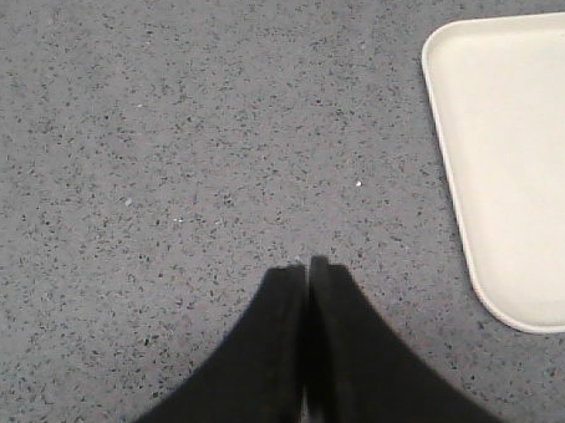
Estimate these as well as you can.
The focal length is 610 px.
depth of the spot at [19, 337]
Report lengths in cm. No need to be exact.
It's roughly 35 centimetres from the lens.
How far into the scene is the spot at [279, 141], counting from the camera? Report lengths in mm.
399 millimetres, roughly.
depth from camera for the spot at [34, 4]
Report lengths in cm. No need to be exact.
Close to 47 centimetres.
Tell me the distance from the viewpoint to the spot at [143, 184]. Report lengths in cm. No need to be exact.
It's roughly 39 centimetres from the lens.
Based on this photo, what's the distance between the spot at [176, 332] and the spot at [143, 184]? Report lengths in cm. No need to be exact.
Looks like 10 centimetres.
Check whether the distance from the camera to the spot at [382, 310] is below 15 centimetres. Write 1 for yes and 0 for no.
0
